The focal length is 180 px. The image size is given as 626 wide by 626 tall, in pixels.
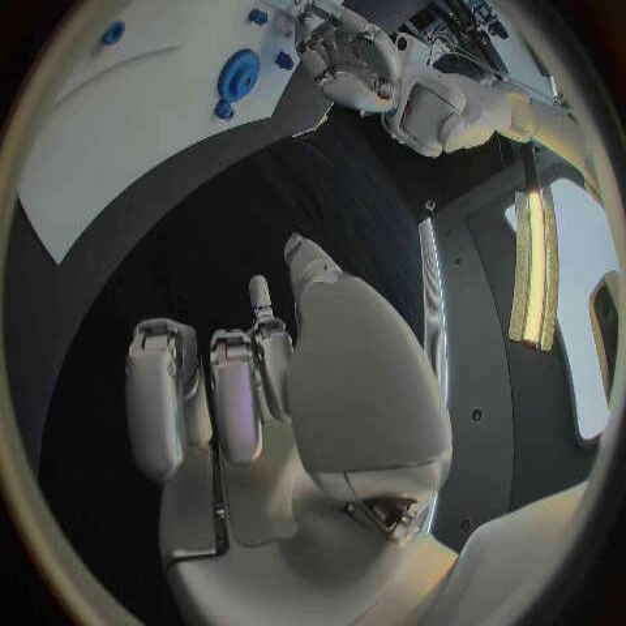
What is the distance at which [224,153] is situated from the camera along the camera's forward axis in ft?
0.83

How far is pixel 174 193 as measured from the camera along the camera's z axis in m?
0.20

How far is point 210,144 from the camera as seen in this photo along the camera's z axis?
0.651ft

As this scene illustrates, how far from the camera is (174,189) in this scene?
0.648ft

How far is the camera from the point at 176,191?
0.676 feet

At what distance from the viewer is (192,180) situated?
0.744 ft

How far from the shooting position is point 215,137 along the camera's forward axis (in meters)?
0.20

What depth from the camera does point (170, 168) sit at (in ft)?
0.53
